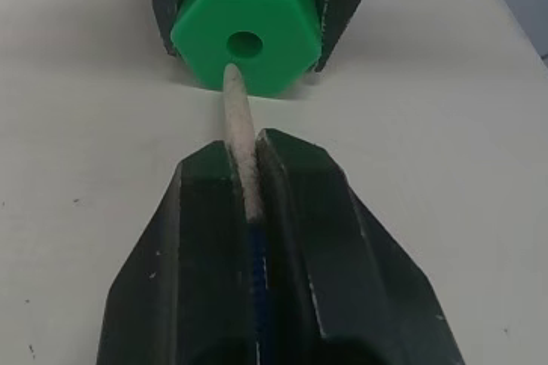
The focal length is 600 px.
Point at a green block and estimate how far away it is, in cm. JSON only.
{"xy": [248, 12], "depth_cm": 11.9}
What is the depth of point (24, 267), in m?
0.101
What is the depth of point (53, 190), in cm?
11.2
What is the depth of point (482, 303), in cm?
10.1
